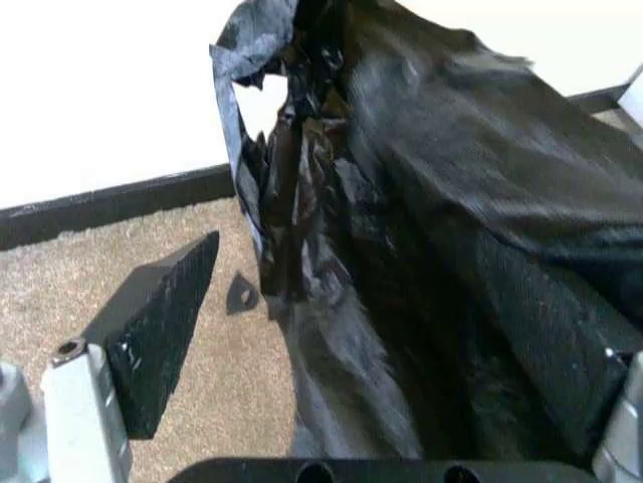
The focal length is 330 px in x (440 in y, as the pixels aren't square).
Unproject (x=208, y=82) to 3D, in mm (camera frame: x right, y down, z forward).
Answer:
(-139, -153, 403)

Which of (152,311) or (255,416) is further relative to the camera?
(255,416)

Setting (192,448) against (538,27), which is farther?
(538,27)

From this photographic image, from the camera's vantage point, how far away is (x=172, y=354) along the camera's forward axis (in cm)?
9.2

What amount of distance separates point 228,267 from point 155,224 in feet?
0.41

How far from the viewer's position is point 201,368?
0.42 m

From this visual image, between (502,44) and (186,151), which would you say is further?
(502,44)

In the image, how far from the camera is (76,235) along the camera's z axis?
0.46 metres

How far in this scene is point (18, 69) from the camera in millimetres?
320

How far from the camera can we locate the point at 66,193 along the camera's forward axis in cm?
42.8

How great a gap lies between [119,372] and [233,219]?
46.0cm

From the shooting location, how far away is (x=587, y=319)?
0.08 m

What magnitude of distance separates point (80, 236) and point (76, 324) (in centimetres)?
10.3

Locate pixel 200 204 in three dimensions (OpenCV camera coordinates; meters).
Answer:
(-0.192, -0.049, 0.520)

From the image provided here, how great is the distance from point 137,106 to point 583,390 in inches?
17.65

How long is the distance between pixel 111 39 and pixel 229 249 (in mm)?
245

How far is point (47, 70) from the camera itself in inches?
12.97

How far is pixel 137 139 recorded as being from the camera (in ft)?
1.37

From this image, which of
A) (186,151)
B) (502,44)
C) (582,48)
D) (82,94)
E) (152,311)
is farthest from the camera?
(582,48)

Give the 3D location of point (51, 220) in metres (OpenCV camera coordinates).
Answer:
(-0.366, -0.025, 0.437)

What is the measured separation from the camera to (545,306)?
89 mm

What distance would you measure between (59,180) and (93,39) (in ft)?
0.54

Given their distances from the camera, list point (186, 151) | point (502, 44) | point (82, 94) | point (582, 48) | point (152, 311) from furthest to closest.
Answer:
point (582, 48) → point (502, 44) → point (186, 151) → point (82, 94) → point (152, 311)
